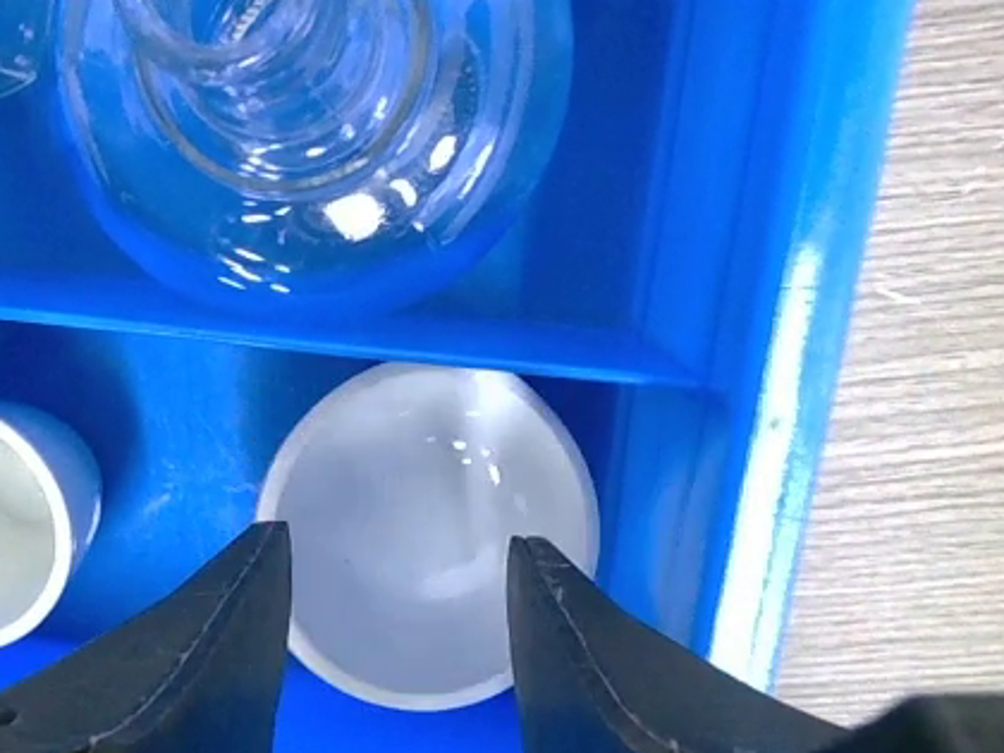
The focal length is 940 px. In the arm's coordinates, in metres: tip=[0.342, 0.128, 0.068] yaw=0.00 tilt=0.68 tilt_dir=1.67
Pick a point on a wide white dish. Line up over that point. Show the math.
Wide white dish: pixel (431, 519)
Going straight down, the gripper lands at: (411, 504)
Error right in the picture ≈ 0.004 m
Error up in the picture ≈ -0.003 m
Picture right, in the arm's axes = (cos(yaw), sin(yaw)) = (cos(0.00), sin(0.00)) = (1.000, 0.000)
Picture up, in the arm's axes = (-sin(yaw), cos(yaw)) = (0.000, 1.000)
Move = error right × picture right + error up × picture up = 0.004 × (1.000, 0.000) + (-0.003) × (0.000, 1.000) = (0.004, -0.003) m
Goal = tip + move = (0.342, 0.128) + (0.004, -0.003) = (0.346, 0.125) m
Distance to move = √(0.004² + (-0.003)²) = 0.005 m
Lined up already (within 0.02 m)? 0.005 < 0.02, so yes
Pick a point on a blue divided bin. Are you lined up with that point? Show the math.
Blue divided bin: pixel (790, 328)
Going straight down, the gripper lands at: (411, 504)
Error right in the picture ≈ 0.048 m
Error up in the picture ≈ 0.040 m
Picture right, in the arm's axes = (cos(yaw), sin(yaw)) = (cos(0.00), sin(0.00)) = (1.000, 0.000)
Picture up, in the arm's axes = (-sin(yaw), cos(yaw)) = (0.000, 1.000)
Move = error right × picture right + error up × picture up = 0.048 × (1.000, 0.000) + 0.040 × (0.000, 1.000) = (0.048, 0.040) m
Goal = tip + move = (0.342, 0.128) + (0.048, 0.040) = (0.390, 0.168) m
Distance to move = √(0.048² + 0.040²) = 0.062 m
Lined up (within 0.02 m)? 0.062 ≥ 0.02, so no
